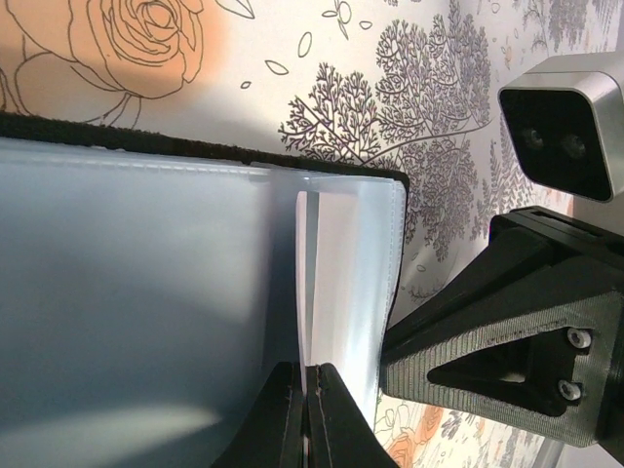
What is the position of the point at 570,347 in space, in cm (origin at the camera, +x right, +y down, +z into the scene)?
(8.6, 3.8, 14.2)

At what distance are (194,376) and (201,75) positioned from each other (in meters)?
0.065

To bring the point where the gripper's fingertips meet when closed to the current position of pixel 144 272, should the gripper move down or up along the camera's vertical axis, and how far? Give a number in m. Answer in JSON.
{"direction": "up", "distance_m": 0.027}

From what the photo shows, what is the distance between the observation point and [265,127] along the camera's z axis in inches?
4.00

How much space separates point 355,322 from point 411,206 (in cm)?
5.6

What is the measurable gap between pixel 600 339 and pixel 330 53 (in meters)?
0.120

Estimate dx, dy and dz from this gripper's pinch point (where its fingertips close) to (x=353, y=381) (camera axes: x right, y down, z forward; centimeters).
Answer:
(1.5, 1.4, 4.3)

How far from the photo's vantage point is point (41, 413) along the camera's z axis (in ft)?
0.229

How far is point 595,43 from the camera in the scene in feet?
1.299

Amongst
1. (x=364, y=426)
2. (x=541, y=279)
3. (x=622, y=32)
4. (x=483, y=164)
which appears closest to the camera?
(x=364, y=426)

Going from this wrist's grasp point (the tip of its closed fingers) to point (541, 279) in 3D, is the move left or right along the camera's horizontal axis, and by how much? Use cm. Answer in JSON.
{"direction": "right", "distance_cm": 7.7}

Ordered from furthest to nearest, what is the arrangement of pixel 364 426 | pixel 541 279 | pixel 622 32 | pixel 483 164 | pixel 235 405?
pixel 622 32, pixel 483 164, pixel 541 279, pixel 235 405, pixel 364 426

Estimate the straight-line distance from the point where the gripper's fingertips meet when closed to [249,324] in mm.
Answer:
20

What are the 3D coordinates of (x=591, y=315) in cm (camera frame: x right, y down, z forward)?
(8.5, 2.5, 13.0)

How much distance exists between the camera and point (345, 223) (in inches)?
4.89

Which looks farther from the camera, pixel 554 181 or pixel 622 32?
pixel 622 32

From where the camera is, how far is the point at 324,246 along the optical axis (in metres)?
0.117

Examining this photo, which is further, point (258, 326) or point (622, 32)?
point (622, 32)

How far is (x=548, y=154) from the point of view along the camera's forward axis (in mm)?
151

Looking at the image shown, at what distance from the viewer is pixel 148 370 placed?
8.4 centimetres

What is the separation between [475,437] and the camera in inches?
11.55

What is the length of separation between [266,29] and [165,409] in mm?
87

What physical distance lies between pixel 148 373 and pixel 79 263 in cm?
2.8

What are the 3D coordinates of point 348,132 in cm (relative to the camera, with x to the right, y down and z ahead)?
(1.1, -3.1, 12.7)

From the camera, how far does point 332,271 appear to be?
0.122m
